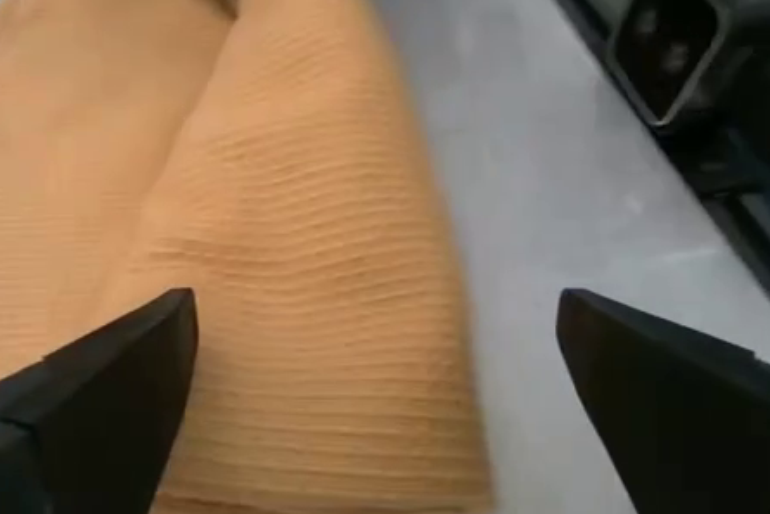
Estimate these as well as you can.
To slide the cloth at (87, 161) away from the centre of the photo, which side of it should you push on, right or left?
right
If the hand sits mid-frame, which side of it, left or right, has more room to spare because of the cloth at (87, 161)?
right
